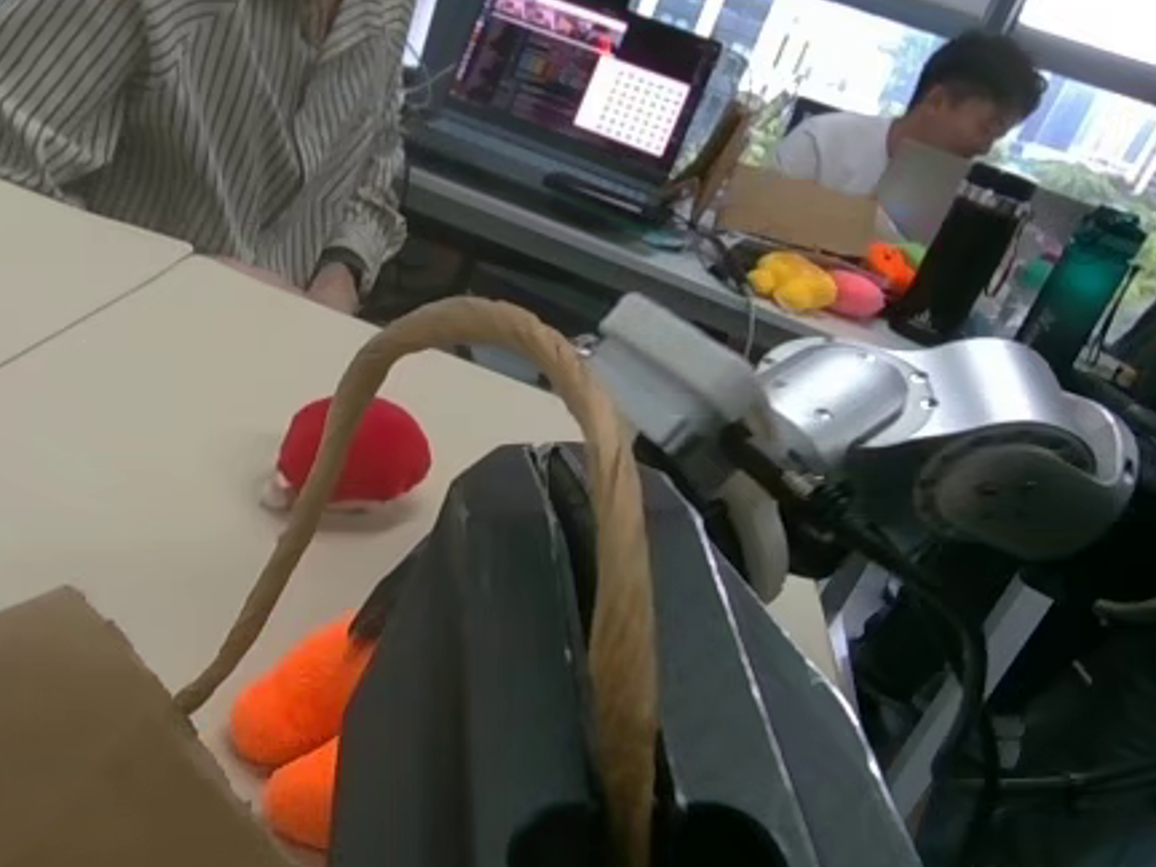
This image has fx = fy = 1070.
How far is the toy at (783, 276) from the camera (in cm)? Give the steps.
True span: about 9.5 cm
Endpoints: (758, 262), (831, 302)
Span in pixels = sqrt((831 - 758)^2 + (302 - 262)^2) = 83 px
Depth = focal length * true span / span in pixels = 1070 * 9.5 / 83 = 122.5 cm
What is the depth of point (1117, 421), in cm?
35.9
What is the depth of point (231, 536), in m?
0.439
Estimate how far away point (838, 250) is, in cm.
136.6
